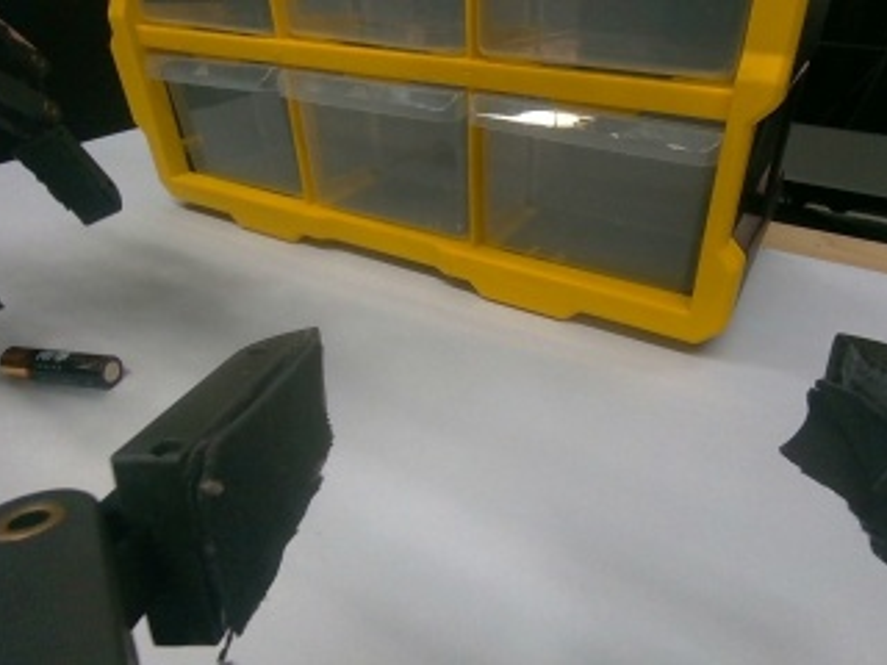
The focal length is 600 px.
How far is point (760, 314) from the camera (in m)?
0.32
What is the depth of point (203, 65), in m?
0.35
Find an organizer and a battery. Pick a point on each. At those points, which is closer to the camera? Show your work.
Organizer: pixel (589, 292), depth ~ 29.4 cm
Battery: pixel (62, 367), depth ~ 25.7 cm
Comparison: 25.7 < 29.4
Closer: battery
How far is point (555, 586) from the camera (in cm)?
18.6
